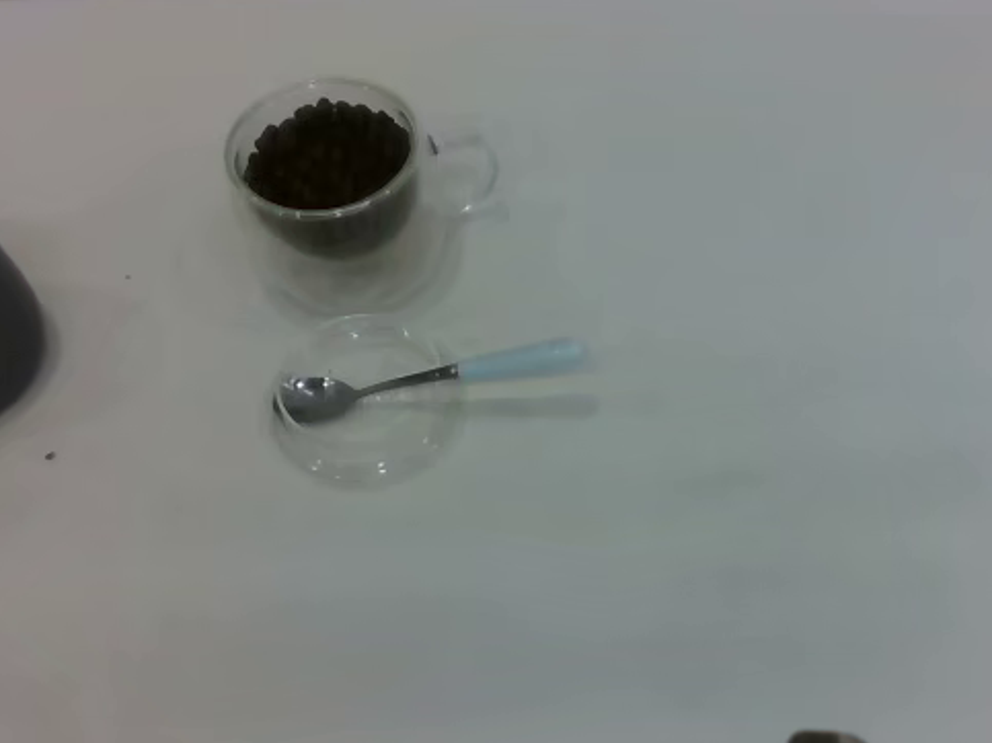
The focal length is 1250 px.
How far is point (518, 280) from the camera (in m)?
0.610
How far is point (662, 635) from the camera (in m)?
0.507
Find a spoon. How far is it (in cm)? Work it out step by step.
Position in the image: (313, 397)
Endpoints: (278, 404), (585, 358)
Apparent span = √((585 − 278)² + (404 − 358)²) = 310 px
True span ≈ 14.1 cm
Depth = focal length × true span ÷ apparent span = 1250 × 14.1 ÷ 310 = 56.9 cm
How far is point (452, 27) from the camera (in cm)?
70.9
